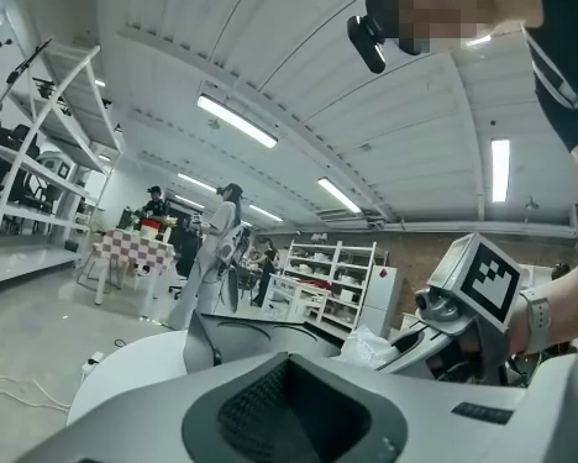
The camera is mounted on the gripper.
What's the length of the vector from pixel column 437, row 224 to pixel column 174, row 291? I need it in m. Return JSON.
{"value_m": 5.26}

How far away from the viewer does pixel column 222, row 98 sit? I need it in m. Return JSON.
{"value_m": 2.50}

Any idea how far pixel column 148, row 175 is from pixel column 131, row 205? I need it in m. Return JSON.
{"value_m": 1.02}

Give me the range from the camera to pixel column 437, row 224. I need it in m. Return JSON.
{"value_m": 3.34}

